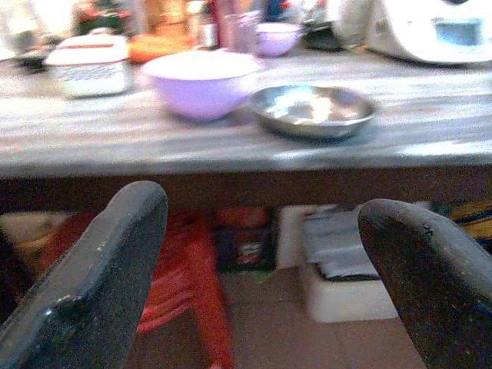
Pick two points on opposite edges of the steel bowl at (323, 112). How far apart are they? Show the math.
Actual size ~ 15.6 cm
Edge pixels: (251, 108), (373, 115)
Apparent size = sqrt((373 - 251)**2 + (115 - 108)**2) = 122 px
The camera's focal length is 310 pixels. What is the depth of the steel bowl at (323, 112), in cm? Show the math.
Distance from the camera = focal length * actual size / apparent size = 310 * 15.6 / 122 = 39.6 cm
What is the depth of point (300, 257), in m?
1.034
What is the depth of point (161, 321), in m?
0.559
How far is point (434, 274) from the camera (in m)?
0.069
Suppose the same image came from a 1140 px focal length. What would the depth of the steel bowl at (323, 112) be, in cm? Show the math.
Distance from the camera = focal length * actual size / apparent size = 1140 * 15.6 / 122 = 145.8 cm
